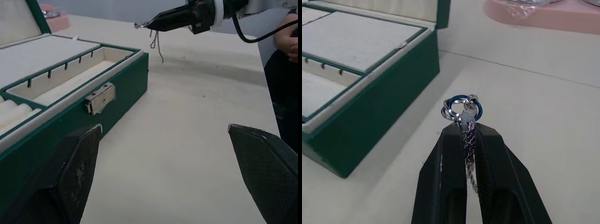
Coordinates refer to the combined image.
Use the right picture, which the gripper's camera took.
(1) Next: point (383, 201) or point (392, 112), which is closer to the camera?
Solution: It looks like point (383, 201) is nearer.
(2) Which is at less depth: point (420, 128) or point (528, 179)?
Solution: Point (528, 179), by the look of it.
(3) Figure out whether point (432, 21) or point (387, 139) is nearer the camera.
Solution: Pretty sure it's point (387, 139).
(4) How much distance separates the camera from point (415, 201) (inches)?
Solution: Depth: 2.4 inches.
